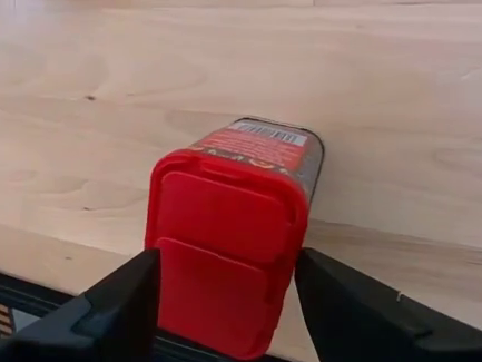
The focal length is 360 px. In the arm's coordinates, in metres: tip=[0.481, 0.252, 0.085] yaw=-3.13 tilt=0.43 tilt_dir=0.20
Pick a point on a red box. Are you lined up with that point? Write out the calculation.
Red box: at (227, 245)
Going straight down, the gripper lands at: (235, 261)
Gap right in the image ~ -0.002 m
Gap up in the image ~ 0.006 m
Image right, in the arm's axes = (cos(yaw), sin(yaw)) = (cos(-3.13), sin(-3.13)) = (-1.000, -0.012)
Image up, in the arm's axes = (-sin(yaw), cos(yaw)) = (0.012, -1.000)
Move = gap right * image right + gap up * image up = -0.002 * (-1.000, -0.012) + 0.006 * (0.012, -1.000) = (0.002, -0.006) m
Goal = tip + move = (0.481, 0.252) + (0.002, -0.006) = (0.483, 0.246) m
Distance to move = sqrt(0.002**2 + (-0.006)**2) = 0.006 m
Lined up (within 0.02 m)? 0.006 < 0.02, so yes
